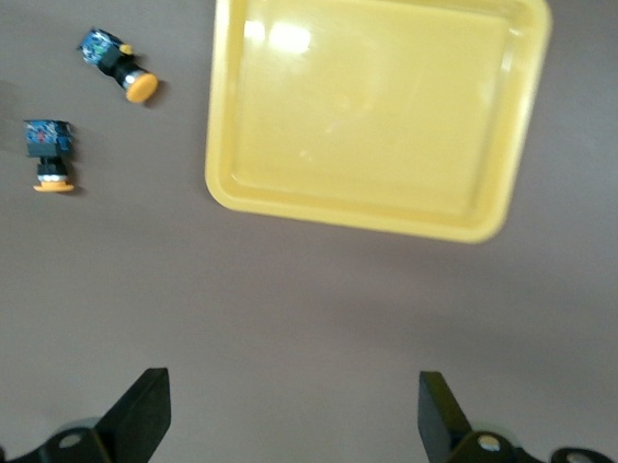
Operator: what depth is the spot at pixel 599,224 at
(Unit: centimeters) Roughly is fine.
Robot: 48 centimetres
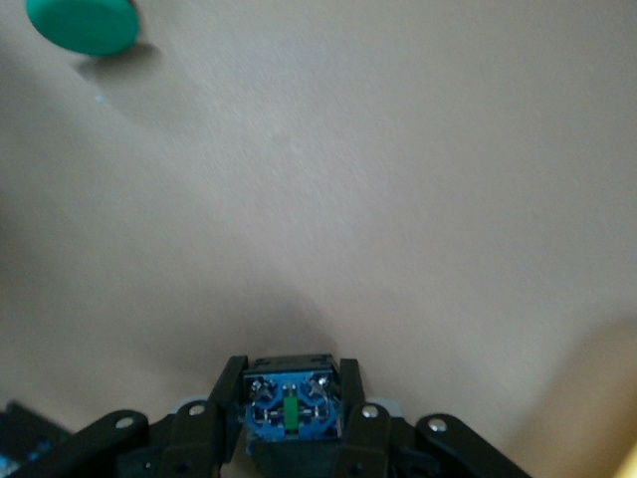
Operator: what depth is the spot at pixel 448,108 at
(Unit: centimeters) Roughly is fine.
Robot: 17 centimetres
